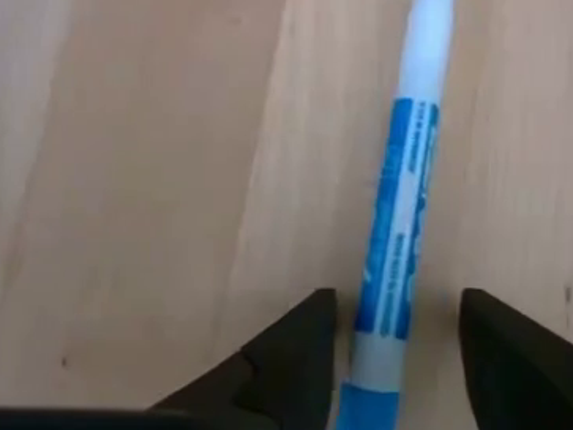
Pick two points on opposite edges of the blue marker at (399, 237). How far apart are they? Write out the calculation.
True size ≈ 1.1 cm
Edges: (369, 233), (421, 241)
Size in pixels = √((421 − 369)² + (241 − 233)²) = 53 px
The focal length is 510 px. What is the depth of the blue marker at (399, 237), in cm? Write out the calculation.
Depth = focal length × true size ÷ size in pixels = 510 × 1.1 ÷ 53 = 10.6 cm
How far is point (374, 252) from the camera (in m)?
0.104
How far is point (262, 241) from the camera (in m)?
0.110
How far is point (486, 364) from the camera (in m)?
0.086
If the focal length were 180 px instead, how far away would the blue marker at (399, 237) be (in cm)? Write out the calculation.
Depth = focal length × true size ÷ size in pixels = 180 × 1.1 ÷ 53 = 3.7 cm
